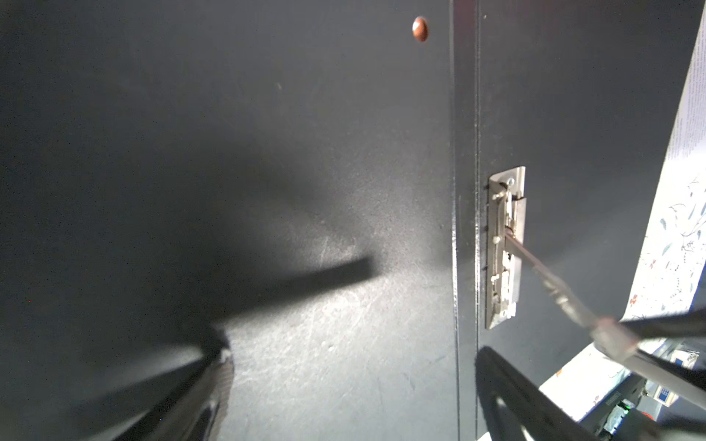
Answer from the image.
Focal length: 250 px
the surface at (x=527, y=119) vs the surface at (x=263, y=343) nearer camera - the surface at (x=263, y=343)
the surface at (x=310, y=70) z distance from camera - 3 in
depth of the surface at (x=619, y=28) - 6 in
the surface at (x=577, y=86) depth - 6 in
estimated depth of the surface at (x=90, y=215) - 3 in
